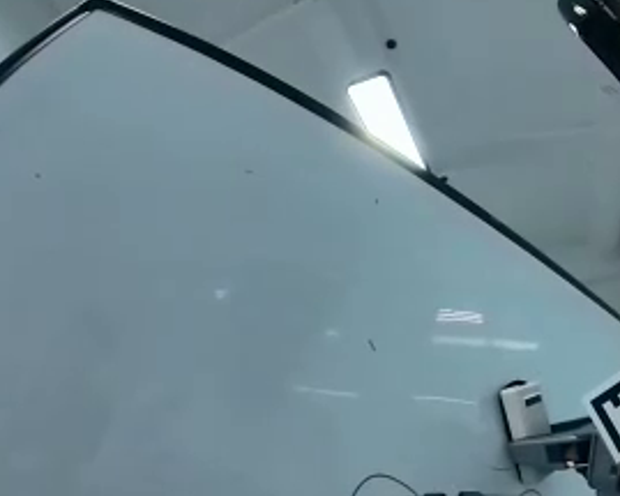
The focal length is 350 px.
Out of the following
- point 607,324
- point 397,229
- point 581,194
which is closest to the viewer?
point 397,229

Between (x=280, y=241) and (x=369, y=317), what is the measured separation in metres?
0.10

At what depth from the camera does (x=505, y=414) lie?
30.8cm

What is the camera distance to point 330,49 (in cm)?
182.2

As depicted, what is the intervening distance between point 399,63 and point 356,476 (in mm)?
2162

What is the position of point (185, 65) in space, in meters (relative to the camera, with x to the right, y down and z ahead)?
(-0.139, -0.191, 0.384)

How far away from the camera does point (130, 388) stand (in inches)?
8.73

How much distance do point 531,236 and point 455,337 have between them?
289.5cm

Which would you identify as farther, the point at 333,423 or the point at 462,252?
the point at 462,252

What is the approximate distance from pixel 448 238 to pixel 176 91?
0.34 m

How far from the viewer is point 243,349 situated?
10.24 inches

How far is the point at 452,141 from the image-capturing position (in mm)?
2223

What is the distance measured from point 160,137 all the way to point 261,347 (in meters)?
0.20

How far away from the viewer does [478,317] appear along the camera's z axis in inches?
14.84

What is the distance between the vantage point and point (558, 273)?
0.53 m

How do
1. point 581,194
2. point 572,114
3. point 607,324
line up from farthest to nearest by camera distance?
1. point 581,194
2. point 572,114
3. point 607,324

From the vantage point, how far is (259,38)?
1.85m

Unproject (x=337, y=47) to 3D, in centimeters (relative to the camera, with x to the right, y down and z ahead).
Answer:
(8.3, -103.5, 180.3)

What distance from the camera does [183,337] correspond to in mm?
250

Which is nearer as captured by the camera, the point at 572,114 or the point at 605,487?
the point at 605,487

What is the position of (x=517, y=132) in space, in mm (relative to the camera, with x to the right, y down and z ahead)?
(1268, -823, 2011)

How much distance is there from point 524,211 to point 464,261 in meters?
2.55

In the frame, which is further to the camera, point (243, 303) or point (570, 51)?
point (570, 51)
